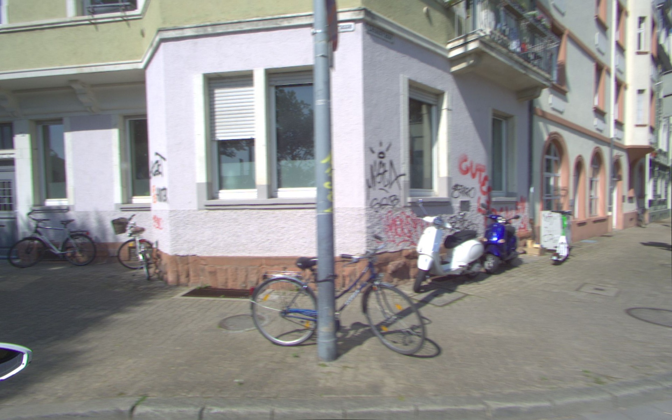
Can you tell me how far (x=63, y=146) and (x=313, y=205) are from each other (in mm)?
8334

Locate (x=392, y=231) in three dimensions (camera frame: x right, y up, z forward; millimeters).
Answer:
(947, -240, 5777)

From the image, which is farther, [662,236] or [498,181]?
[662,236]

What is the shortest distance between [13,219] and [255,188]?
7533 millimetres

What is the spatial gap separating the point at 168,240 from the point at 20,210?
549 cm

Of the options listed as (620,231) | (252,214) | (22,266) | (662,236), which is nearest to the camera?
(252,214)

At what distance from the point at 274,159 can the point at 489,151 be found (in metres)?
5.08

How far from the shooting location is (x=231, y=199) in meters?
5.94

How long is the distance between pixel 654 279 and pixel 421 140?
4.97 meters

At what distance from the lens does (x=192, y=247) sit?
19.3ft

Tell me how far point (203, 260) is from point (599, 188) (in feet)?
53.2

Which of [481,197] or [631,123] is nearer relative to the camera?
[481,197]

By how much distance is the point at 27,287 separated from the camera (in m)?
6.01

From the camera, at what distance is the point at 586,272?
6.99m

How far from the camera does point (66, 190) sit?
8.63 metres

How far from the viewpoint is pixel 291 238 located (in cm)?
559

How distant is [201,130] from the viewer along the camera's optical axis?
5.78m

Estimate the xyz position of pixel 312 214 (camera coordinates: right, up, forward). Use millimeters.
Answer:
(-393, 26, 5538)

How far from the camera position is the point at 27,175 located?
8.48 meters

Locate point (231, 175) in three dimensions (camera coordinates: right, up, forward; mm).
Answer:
(-1828, 685, 6004)

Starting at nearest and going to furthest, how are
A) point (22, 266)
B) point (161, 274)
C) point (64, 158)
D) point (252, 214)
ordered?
point (252, 214) → point (161, 274) → point (22, 266) → point (64, 158)

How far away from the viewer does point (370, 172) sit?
5.41 metres

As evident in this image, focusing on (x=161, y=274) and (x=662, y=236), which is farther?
(x=662, y=236)
